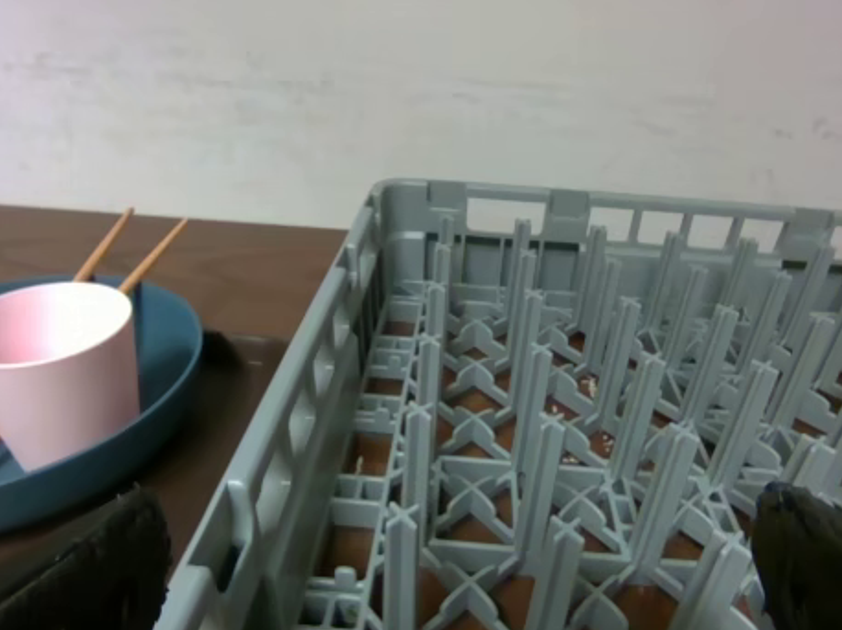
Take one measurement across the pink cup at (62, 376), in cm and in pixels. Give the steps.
Actual size: about 8.9 cm
Edges: (19, 289), (96, 444)
Apparent size = sqrt((96 - 19)^2 + (444 - 289)^2) = 173 px
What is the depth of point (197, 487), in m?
0.31
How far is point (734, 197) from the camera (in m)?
0.58
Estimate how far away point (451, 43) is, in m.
0.53
